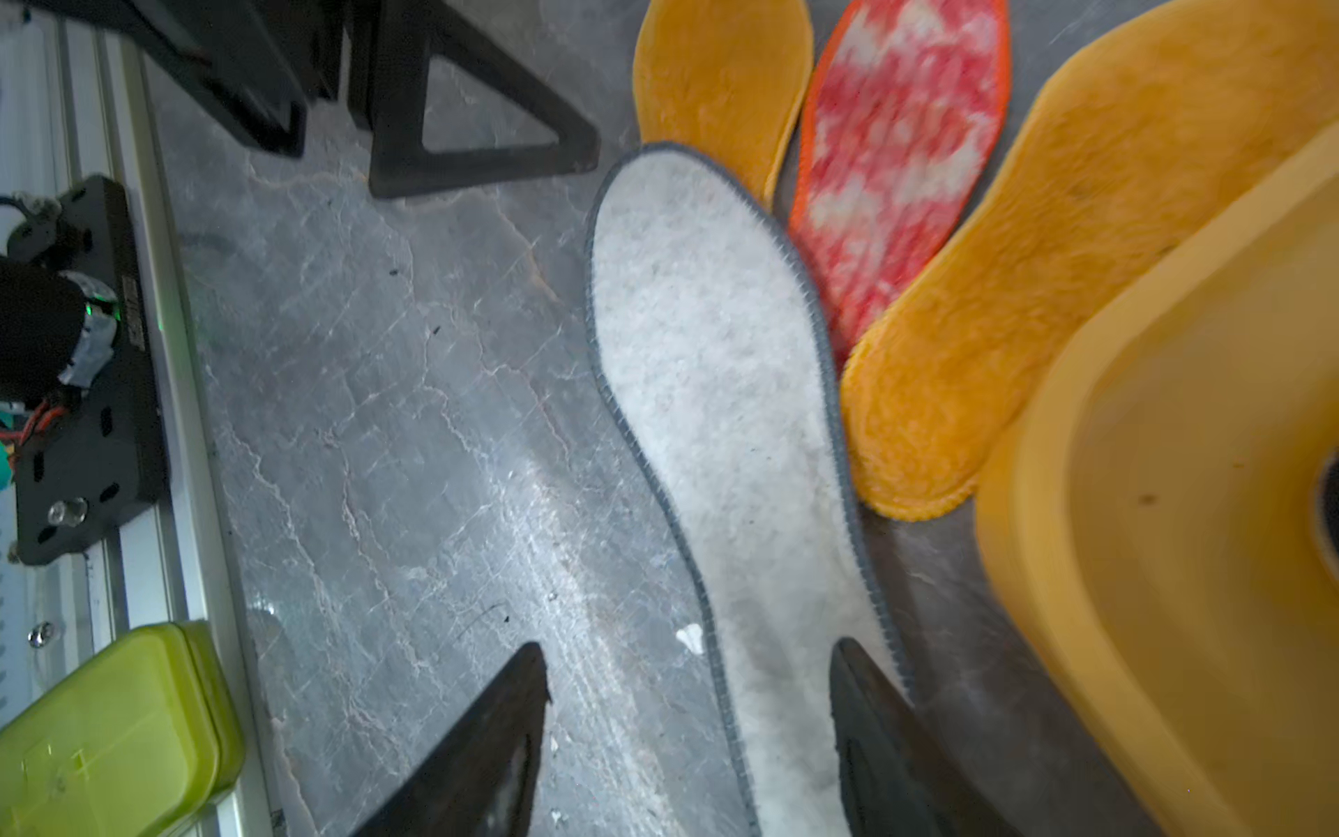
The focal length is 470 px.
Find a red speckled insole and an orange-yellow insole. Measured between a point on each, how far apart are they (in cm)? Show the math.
Red speckled insole: pixel (909, 91), depth ≈ 19.3 cm
Orange-yellow insole: pixel (722, 62), depth ≈ 21.2 cm
Offset across the image ≈ 7.8 cm
Depth offset = 21.2 - 19.3 = 1.9 cm
Distance = sqrt(offset across the image^2 + depth offset^2) = sqrt(7.8^2 + 1.9^2) = 8.0 cm
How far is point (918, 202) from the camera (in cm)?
18.0
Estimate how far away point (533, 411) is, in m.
0.200
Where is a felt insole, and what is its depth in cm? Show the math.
Pixel: (708, 341)
Edges: (665, 511), (846, 464)
Span in the image = sqrt((846 - 665)^2 + (511 - 464)^2) = 187 px
Real span ≈ 6.2 cm
Distance = focal length * real span / span in the image = 470 * 6.2 / 187 = 15.6 cm
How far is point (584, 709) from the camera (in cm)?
16.7
